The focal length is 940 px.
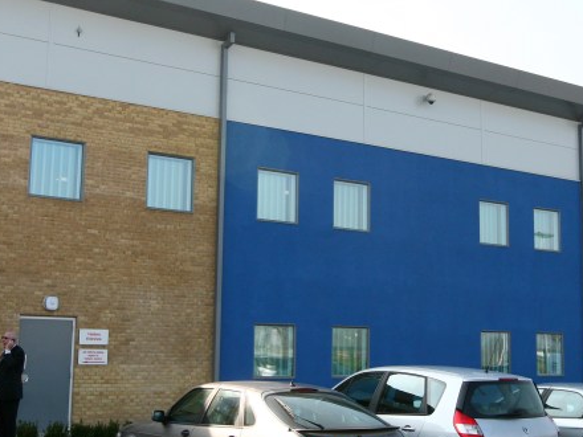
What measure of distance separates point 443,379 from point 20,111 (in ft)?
29.7

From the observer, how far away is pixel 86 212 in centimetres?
1651

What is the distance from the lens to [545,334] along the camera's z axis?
23303 millimetres

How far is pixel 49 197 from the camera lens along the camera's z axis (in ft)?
53.1

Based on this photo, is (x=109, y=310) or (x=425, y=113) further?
(x=425, y=113)

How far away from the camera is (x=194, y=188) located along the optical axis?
17.8m

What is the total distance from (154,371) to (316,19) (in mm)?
7610

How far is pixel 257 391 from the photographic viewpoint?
372 inches

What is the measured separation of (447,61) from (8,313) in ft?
36.1

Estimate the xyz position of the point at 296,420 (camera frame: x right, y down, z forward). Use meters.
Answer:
(0.05, 1.89, 8.88)

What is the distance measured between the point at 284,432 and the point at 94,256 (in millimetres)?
8640

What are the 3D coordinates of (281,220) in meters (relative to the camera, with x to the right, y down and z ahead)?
(-0.19, 0.04, 18.95)

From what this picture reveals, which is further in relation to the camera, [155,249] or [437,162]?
[437,162]

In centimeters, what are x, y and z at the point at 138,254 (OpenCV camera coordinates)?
(-274, 65, 1700)

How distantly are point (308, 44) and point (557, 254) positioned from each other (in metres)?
9.10

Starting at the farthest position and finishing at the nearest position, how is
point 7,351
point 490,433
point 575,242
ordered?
point 575,242
point 7,351
point 490,433

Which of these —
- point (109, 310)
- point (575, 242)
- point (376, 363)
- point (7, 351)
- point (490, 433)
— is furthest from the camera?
point (575, 242)

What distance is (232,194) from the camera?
18226 mm

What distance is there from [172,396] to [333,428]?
8738 millimetres

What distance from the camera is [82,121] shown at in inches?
656

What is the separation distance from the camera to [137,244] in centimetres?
1701

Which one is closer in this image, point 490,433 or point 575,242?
point 490,433

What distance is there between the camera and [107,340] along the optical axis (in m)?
16.5
